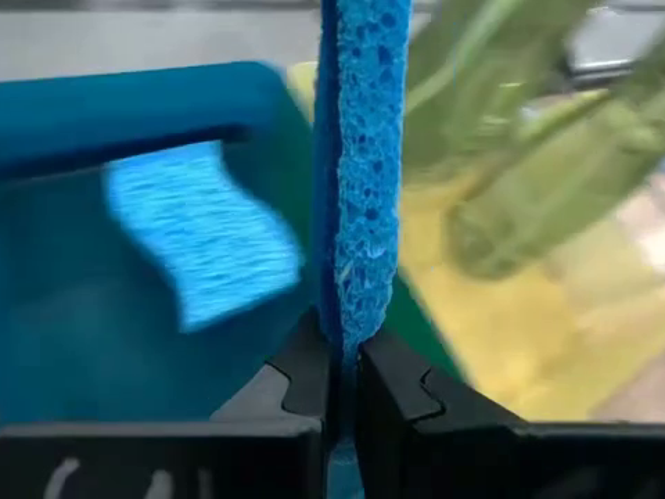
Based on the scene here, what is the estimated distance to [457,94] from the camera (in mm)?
240

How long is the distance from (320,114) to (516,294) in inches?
12.40

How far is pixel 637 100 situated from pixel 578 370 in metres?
0.178

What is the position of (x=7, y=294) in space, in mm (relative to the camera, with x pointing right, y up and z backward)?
(-166, -23, -217)

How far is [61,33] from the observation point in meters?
0.327

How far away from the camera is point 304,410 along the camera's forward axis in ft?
0.196

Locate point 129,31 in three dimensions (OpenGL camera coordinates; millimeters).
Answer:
(-167, 179, -356)

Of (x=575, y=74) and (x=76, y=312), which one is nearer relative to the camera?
(x=76, y=312)

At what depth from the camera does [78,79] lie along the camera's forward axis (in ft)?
0.718

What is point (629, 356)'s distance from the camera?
28.9cm

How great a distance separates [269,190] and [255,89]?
2.63 inches

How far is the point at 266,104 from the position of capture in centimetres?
29.5

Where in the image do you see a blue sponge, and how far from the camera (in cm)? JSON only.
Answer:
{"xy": [363, 165], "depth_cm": 7.9}

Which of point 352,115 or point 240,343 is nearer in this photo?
point 352,115

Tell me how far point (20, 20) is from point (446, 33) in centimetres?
31.3

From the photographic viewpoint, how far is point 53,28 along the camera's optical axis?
0.327 metres

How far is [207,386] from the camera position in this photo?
0.766 feet

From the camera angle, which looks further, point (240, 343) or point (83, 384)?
point (240, 343)
